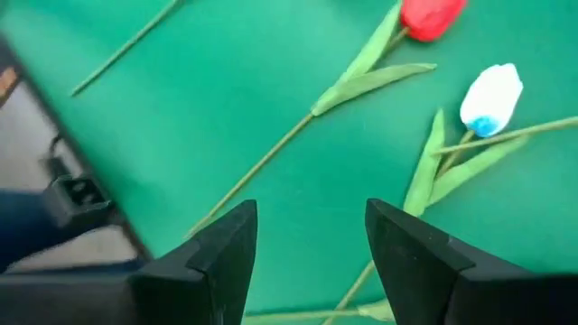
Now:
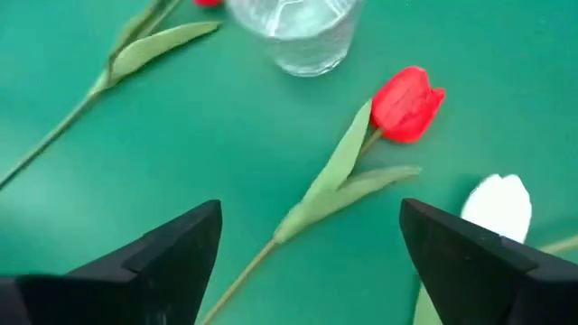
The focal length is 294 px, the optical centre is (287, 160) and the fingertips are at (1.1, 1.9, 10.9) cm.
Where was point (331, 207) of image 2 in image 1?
[360, 89]
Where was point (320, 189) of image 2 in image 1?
[352, 72]
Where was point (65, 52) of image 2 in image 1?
out of view
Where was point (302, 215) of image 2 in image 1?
[336, 95]
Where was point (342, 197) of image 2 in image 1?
[370, 81]
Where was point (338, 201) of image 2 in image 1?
[366, 85]
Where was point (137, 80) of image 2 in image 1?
out of view
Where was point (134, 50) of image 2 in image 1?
out of view
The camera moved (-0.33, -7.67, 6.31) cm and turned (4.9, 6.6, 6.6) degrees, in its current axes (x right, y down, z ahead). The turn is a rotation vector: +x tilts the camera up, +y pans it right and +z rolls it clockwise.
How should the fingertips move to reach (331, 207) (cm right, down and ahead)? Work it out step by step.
In image 1: (360, 89)
Lens distortion: small
With the camera's turn undone = (360, 89) rotated by (-4.9, -6.6, -6.6) degrees = (317, 111)
Shift in y = 111 - 207 = -96 px
Pixels from centre = 111 - 160 = -49 px
Depth = (focal length * move down - pixels from centre * move ahead) / shift = (294 * (-7.67) - (-49) * 6.31) / (-96) = (-2254.98 - (-309.19)) / (-96) = -1945.79 / (-96) = 20.3 cm
Right of the camera = (x - centre x) * depth / focal length = (331 - 287) * 20.3 / 294 = 3.0 cm
Down from the camera = (y - centre y) * depth / focal length = (207 - 160) * 20.3 / 294 = 3.2 cm
From the fingertips = (right, down, depth) - fingertips = (3.0, 3.2, 20.3) - (1.1, 1.9, 10.9) = (1.9, 1.3, 9.4) cm
Between the fingers? no
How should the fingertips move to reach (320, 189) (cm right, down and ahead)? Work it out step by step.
In image 1: (352, 72)
Lens distortion: small
With the camera's turn undone = (352, 72) rotated by (-4.9, -6.6, -6.6) degrees = (308, 95)
Shift in y = 95 - 189 = -94 px
Pixels from centre = 95 - 160 = -65 px
Depth = (focal length * move down - pixels from centre * move ahead) / shift = (294 * (-7.67) - (-65) * 6.31) / (-94) = (-2254.98 - (-410.15)) / (-94) = -1844.83 / (-94) = 19.6 cm
Right of the camera = (x - centre x) * depth / focal length = (320 - 287) * 19.6 / 294 = 2.2 cm
Down from the camera = (y - centre y) * depth / focal length = (189 - 160) * 19.6 / 294 = 1.9 cm
From the fingertips = (right, down, depth) - fingertips = (2.2, 1.9, 19.6) - (1.1, 1.9, 10.9) = (1.1, 0.0, 8.7) cm
Between the fingers? no
